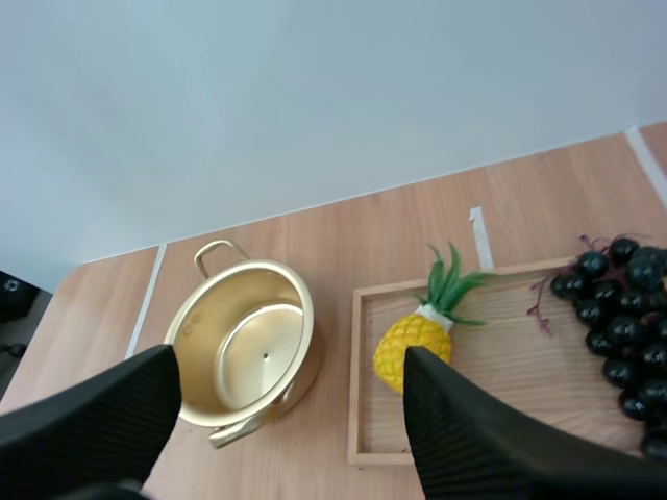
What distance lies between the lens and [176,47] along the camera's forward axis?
0.352 meters

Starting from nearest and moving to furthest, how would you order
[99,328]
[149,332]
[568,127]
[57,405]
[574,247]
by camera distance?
[57,405], [574,247], [568,127], [149,332], [99,328]

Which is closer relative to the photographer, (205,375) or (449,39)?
(449,39)

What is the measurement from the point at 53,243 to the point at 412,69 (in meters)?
0.601

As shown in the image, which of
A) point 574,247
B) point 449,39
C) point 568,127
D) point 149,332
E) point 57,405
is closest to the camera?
point 57,405

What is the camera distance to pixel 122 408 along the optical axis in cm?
8.6

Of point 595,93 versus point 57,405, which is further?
point 595,93

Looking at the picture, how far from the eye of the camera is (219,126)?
427mm

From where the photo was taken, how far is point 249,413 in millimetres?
315

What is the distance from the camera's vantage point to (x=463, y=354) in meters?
0.348

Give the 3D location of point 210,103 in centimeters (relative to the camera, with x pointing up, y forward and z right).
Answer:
(15.1, 40.2, -12.8)

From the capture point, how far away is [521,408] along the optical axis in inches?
12.15

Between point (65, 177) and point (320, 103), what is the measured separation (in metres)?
0.344

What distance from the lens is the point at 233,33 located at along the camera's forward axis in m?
0.341

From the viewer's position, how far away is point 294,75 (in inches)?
14.70

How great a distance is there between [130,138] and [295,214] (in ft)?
0.695

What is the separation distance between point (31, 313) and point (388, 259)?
7.246ft

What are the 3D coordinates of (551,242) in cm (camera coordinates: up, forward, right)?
(1.1, 38.0, 20.2)

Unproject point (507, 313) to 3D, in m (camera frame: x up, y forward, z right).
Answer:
(-0.052, 0.352, 0.148)

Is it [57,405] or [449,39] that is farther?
[449,39]

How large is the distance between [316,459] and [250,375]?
0.375 feet

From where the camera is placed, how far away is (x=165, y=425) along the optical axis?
0.346 ft

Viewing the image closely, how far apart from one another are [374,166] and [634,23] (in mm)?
259
